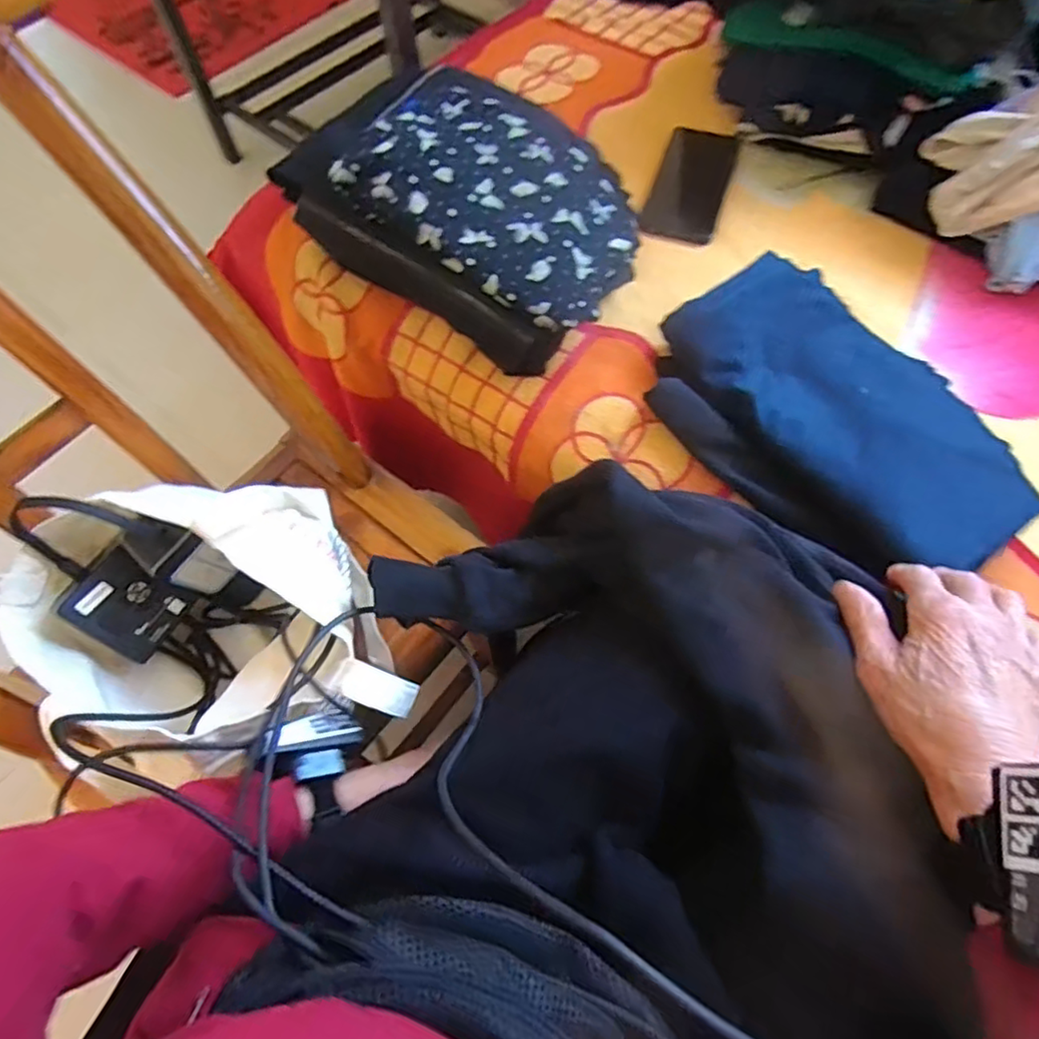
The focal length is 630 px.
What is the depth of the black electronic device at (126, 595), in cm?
51.2
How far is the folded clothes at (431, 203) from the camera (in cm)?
59.7
